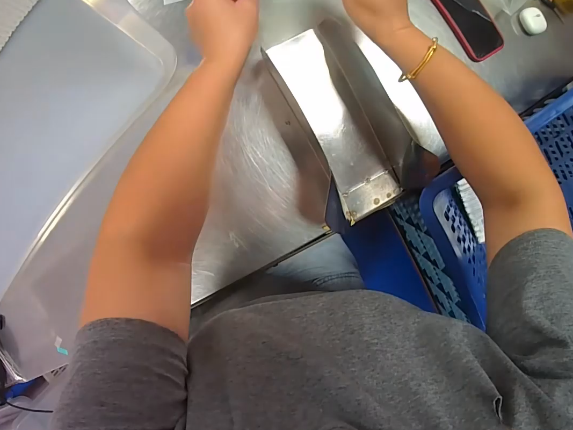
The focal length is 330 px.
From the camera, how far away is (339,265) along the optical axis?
49.6 centimetres

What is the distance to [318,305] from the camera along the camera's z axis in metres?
0.28

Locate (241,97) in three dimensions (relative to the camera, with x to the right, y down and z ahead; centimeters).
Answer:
(-5.6, -14.6, 39.2)

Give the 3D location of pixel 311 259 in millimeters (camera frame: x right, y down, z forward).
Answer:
(36, 65, 483)

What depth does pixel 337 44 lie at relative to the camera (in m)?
0.36

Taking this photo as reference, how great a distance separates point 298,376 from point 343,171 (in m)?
0.26

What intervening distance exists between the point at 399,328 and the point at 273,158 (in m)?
0.25

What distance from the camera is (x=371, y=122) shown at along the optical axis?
0.39m

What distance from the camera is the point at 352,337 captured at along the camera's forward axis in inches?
9.66

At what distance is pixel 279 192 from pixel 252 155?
5.8 centimetres

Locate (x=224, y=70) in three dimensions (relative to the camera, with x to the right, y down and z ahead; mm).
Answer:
(-56, -133, 279)

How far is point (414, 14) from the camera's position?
372 millimetres

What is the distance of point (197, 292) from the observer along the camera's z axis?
0.44 meters

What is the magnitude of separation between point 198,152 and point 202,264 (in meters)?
0.20

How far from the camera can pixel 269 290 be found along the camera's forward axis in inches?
17.60

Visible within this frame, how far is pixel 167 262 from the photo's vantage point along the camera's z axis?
24.9 centimetres
